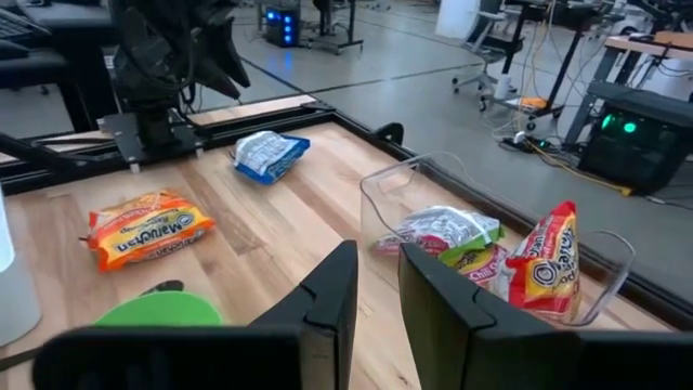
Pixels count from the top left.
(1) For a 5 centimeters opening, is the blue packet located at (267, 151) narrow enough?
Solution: no
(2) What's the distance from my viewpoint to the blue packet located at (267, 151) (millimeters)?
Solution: I'd estimate 577 millimeters.
